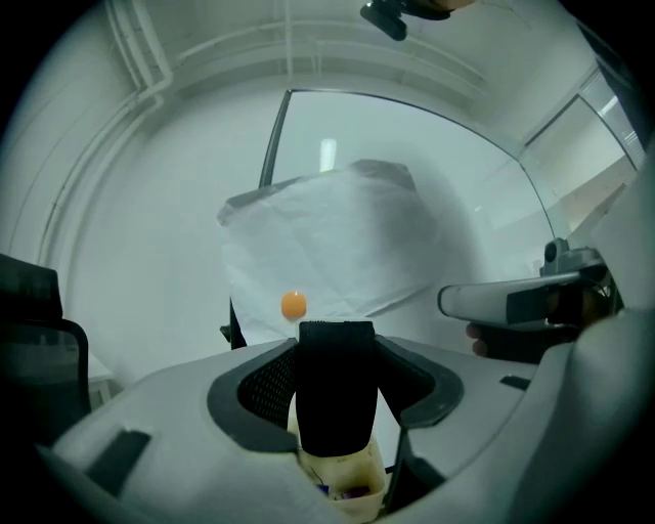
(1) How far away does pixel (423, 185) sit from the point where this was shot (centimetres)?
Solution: In this image, the depth of pixel (423, 185) is roughly 24.0 cm.
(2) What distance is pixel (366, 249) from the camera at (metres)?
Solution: The range from the camera to pixel (366, 249) is 0.197 m.
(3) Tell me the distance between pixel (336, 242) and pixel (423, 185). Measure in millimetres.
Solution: Measured in 3D, the distance from pixel (336, 242) to pixel (423, 185) is 200 mm.
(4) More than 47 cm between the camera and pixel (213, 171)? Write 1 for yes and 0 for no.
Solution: 0
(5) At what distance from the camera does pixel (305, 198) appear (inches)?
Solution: The range from the camera to pixel (305, 198) is 8.1 in.
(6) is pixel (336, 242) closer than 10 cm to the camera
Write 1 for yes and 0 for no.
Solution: 0
